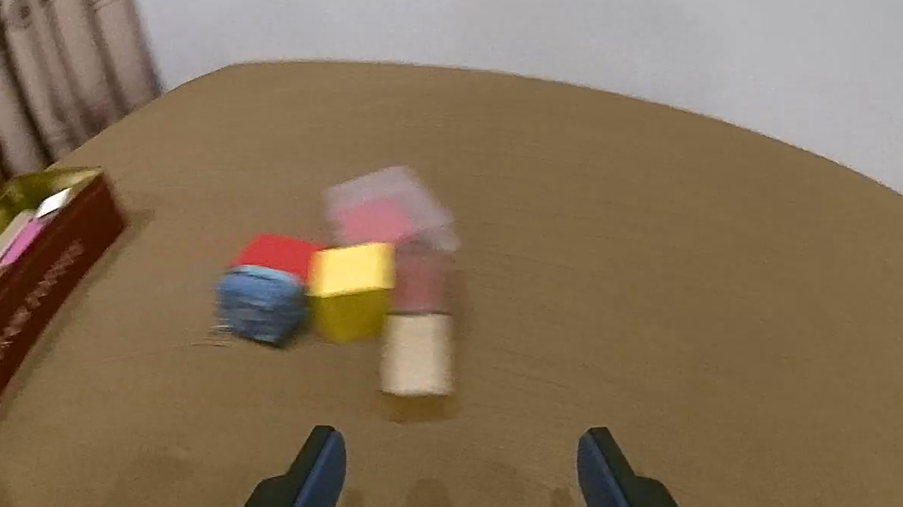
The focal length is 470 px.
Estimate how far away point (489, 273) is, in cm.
21.9
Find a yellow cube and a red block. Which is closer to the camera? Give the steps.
Yellow cube: at (351, 281), depth ≈ 18.3 cm
Red block: at (284, 254), depth ≈ 20.9 cm
Depths: 18.3 < 20.9
Closer: yellow cube
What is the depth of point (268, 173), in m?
0.312
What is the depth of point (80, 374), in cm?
19.1
